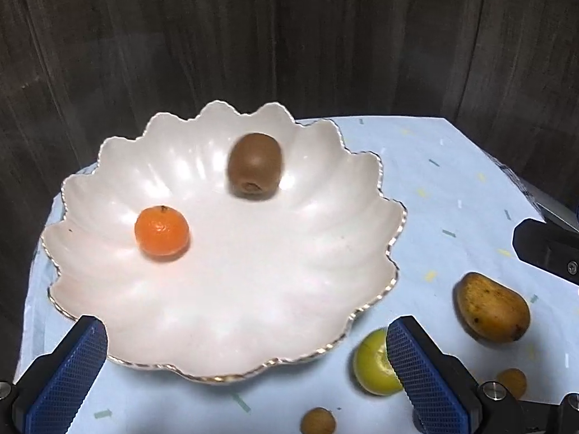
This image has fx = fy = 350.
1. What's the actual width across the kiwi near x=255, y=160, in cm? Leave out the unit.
5.1
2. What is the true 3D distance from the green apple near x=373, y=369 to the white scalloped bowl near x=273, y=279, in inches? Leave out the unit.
4.5
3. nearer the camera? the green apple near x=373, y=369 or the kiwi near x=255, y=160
green apple
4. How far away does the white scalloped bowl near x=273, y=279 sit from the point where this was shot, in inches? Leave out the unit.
11.0
